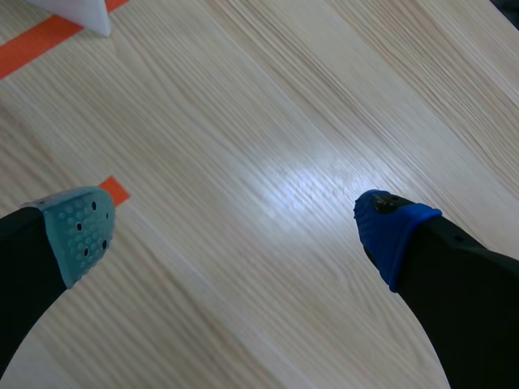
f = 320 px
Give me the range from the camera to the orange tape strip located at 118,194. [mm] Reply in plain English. Relative to the camera, the orange tape strip located at 118,194 sits at a depth of 214 millimeters.
